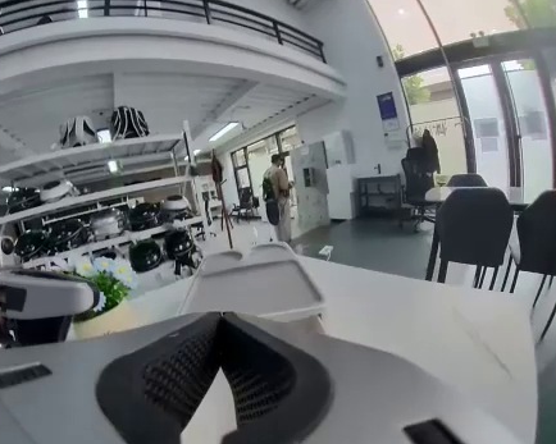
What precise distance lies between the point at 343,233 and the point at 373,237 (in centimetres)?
52.8

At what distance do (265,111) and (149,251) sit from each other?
13.879 feet

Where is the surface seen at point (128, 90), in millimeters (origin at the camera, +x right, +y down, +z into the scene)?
(-1942, -1877, 1822)

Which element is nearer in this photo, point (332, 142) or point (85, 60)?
point (85, 60)

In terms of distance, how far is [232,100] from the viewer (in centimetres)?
304.5

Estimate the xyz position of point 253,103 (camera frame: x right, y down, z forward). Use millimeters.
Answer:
(-418, -2497, 3670)

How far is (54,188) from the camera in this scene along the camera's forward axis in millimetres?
969

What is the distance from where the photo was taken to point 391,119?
10.161 ft

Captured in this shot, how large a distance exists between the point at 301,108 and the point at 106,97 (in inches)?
153.39

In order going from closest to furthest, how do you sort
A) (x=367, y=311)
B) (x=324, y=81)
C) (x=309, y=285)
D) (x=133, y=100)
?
(x=309, y=285) < (x=367, y=311) < (x=133, y=100) < (x=324, y=81)

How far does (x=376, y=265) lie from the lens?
2.109 metres

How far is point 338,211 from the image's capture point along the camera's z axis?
12.784ft

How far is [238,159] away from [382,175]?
4006mm

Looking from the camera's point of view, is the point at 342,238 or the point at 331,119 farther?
the point at 331,119

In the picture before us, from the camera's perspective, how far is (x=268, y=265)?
35.0cm

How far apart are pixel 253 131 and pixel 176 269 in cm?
478.8

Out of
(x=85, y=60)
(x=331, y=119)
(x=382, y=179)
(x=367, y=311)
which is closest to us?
(x=367, y=311)

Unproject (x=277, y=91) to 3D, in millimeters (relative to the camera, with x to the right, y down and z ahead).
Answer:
(99, -2510, 3376)

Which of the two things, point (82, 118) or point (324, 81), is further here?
point (324, 81)

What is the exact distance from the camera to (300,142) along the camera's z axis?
4603mm

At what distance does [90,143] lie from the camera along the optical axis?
3.578 feet

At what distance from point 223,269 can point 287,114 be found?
496.1 cm

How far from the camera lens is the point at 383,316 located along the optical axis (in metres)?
0.297
